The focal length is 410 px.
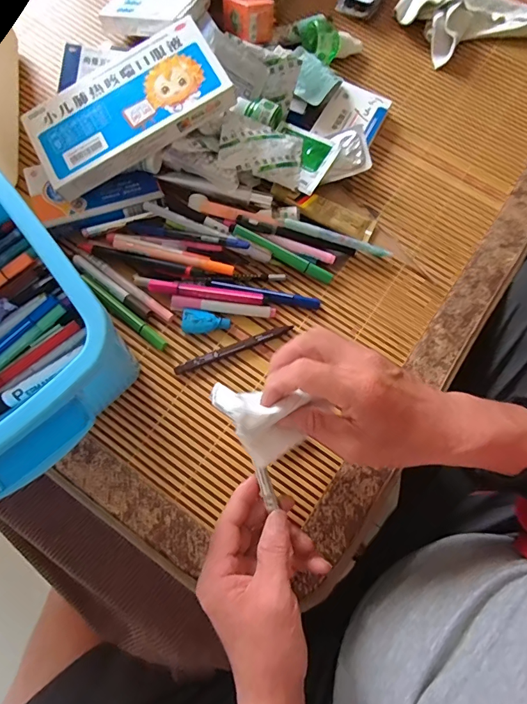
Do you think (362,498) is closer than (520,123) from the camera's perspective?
Yes

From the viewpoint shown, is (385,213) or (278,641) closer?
(278,641)

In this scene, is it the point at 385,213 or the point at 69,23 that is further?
the point at 69,23

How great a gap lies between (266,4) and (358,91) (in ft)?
0.511

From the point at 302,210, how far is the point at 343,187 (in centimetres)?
6.4

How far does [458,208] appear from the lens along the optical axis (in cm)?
50.8

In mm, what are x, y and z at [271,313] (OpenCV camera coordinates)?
(9, -41, 455)

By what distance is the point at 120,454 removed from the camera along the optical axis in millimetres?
412

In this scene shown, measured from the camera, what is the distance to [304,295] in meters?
0.474

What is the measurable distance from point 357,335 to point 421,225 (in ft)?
0.538

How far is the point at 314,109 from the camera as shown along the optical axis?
514 mm

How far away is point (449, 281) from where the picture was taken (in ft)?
1.563

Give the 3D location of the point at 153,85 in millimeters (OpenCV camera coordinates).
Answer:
(-114, -275, 431)

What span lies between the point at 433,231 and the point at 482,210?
68 millimetres

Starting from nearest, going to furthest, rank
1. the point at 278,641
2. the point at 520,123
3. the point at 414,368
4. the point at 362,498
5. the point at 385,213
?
1. the point at 278,641
2. the point at 362,498
3. the point at 414,368
4. the point at 385,213
5. the point at 520,123

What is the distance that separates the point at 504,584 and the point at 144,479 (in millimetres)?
320

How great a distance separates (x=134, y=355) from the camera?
0.436m

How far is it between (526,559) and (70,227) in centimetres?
53.8

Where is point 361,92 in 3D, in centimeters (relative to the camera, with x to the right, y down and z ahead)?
(12.3, -32.7, 53.0)

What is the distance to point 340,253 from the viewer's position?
485 mm

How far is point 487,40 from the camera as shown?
58.7cm

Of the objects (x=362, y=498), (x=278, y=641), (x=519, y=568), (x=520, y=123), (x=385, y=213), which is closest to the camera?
(x=278, y=641)

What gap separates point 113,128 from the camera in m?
0.429
